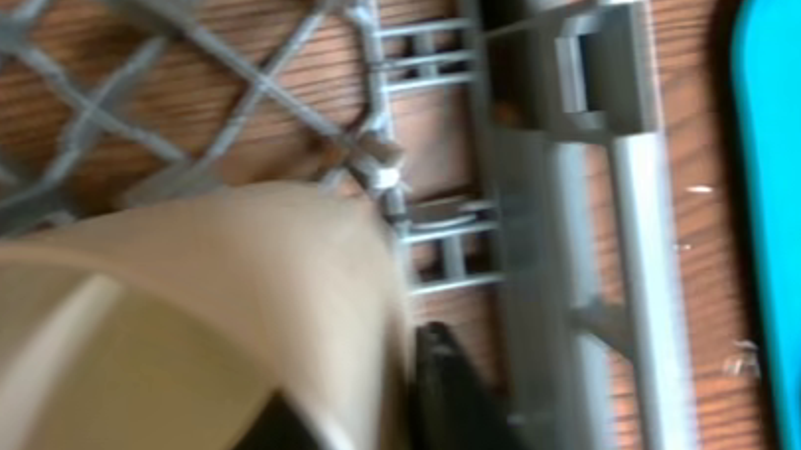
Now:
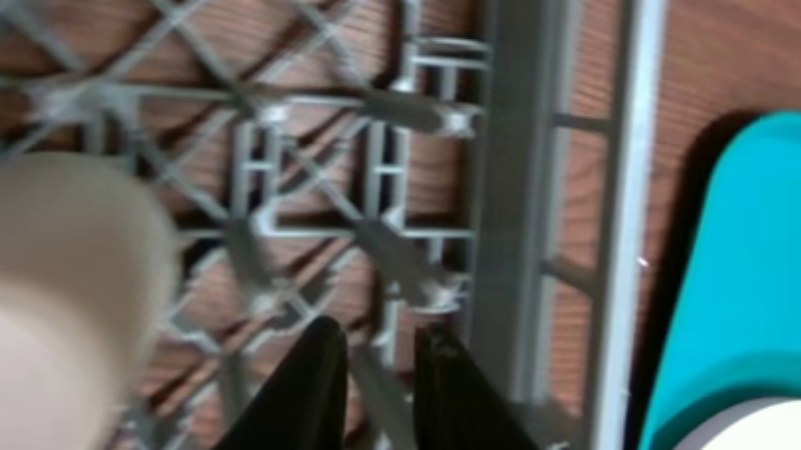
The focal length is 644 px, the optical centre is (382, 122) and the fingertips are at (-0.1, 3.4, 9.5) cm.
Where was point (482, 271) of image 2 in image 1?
[514, 266]
